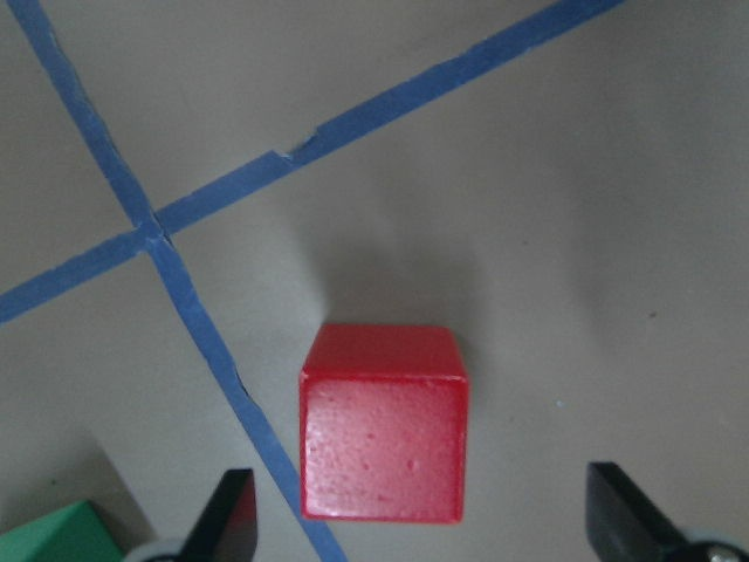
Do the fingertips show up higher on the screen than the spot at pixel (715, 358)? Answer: No.
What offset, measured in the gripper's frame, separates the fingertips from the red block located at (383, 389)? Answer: Approximately 10 millimeters to the left, 26 millimeters up and 1 millimeter forward.
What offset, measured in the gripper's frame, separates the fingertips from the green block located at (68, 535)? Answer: Approximately 129 millimeters to the left, 44 millimeters down and 40 millimeters forward.
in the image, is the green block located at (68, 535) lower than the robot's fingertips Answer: Yes.
